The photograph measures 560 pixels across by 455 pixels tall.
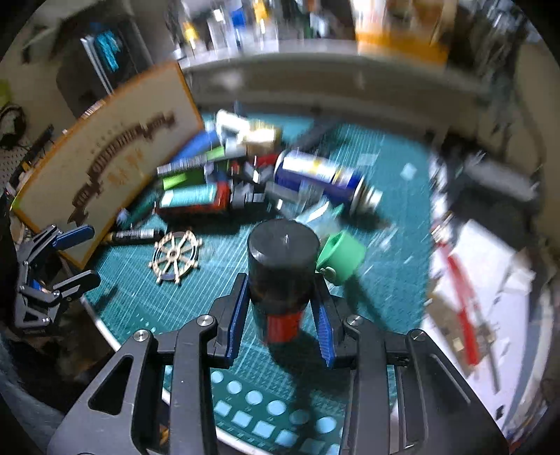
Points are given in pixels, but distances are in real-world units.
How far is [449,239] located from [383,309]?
0.383 ft

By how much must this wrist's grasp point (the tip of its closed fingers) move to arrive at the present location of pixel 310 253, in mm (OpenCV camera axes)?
(12, -25, -40)

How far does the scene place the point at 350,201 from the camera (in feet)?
0.687

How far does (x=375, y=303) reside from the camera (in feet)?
0.557

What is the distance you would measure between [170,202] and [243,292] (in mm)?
184

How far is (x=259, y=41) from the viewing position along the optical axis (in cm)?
28.1

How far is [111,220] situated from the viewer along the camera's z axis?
290 mm

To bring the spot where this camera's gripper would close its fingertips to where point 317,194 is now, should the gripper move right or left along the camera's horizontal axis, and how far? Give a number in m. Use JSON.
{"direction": "right", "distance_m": 0.039}

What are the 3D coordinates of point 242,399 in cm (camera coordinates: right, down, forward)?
(-2.9, 14.4, 13.4)

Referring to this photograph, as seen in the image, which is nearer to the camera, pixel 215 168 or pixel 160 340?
pixel 160 340

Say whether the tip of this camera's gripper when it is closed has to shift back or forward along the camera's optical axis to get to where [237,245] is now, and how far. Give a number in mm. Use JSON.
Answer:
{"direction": "forward", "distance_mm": 92}

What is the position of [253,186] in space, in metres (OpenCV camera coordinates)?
(-0.028, -0.044, 0.243)

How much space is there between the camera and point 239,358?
15.6 centimetres

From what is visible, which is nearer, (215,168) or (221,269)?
(221,269)

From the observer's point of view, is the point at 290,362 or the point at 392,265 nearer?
the point at 290,362

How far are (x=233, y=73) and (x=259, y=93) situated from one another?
89 mm

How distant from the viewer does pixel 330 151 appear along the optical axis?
29.6 cm

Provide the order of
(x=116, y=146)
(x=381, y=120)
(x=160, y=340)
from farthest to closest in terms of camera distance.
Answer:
1. (x=381, y=120)
2. (x=116, y=146)
3. (x=160, y=340)

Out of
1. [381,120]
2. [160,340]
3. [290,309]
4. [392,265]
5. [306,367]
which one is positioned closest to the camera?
[160,340]

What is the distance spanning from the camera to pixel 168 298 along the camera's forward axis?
0.193 meters

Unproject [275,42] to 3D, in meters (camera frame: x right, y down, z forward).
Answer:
(-0.005, -0.298, 0.258)

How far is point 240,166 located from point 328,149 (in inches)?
5.24

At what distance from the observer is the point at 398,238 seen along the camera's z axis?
8.00 inches

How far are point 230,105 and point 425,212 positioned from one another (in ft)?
1.479

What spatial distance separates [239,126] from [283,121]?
106 mm

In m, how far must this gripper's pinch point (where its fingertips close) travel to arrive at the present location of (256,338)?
0.073

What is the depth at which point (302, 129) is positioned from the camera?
0.336 metres
